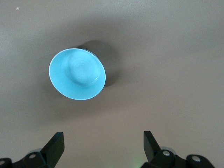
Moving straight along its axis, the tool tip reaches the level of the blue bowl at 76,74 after 18.2 cm.
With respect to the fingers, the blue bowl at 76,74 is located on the left.
